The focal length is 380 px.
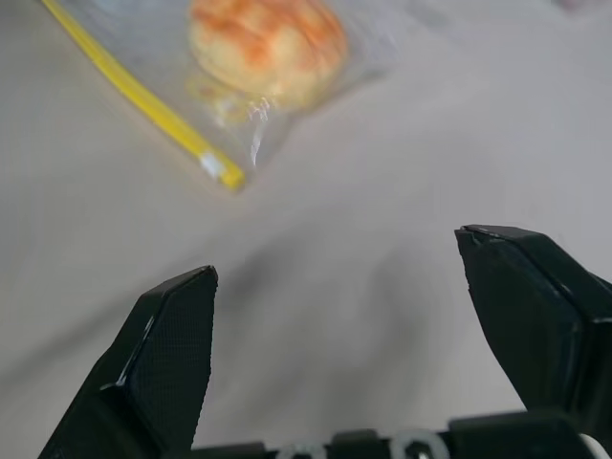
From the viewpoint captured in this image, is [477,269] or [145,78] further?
[145,78]

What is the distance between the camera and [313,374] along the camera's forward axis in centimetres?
13.7

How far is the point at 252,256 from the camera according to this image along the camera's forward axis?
0.158 metres

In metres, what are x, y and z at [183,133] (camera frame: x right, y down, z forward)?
(-0.057, -0.046, 0.182)

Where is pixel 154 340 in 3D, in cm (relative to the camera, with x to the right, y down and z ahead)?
(-2.6, 2.0, 6.8)

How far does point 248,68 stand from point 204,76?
2.4 centimetres

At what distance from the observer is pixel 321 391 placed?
0.440 feet

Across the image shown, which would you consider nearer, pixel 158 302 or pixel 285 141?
pixel 158 302

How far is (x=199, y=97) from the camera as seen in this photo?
0.647 ft

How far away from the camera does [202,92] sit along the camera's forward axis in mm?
199

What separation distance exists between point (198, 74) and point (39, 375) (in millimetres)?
158

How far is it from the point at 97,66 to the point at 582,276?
21.8cm

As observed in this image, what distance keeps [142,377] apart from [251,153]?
0.140 metres

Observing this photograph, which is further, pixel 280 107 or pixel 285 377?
pixel 280 107

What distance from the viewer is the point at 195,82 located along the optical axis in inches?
7.91

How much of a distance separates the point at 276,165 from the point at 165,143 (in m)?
0.053

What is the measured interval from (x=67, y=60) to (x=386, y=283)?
0.190 metres

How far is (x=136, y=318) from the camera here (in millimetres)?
71

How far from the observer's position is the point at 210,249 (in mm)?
155

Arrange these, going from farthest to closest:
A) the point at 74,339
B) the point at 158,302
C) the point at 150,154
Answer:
the point at 150,154, the point at 74,339, the point at 158,302

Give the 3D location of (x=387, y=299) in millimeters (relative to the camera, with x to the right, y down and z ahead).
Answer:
(37, 30, 159)

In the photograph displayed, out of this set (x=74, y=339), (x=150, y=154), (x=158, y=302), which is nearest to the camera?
(x=158, y=302)

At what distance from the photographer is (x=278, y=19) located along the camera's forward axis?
0.211 m
